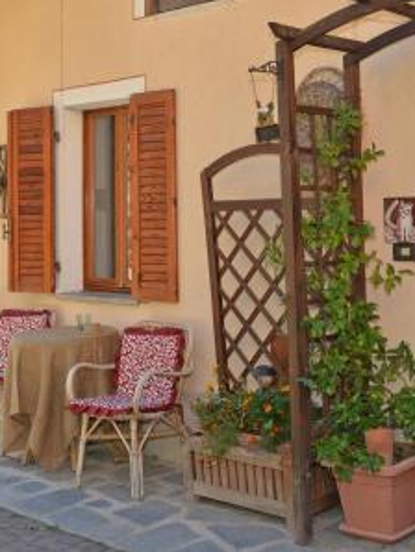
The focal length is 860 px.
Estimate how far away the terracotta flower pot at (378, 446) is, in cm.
410.2
